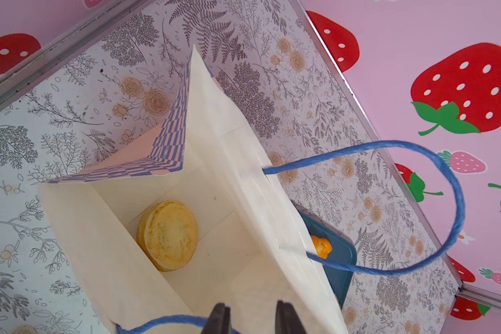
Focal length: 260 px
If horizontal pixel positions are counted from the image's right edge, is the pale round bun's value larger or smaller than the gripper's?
larger

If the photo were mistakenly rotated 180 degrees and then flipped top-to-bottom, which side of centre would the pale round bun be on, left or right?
right

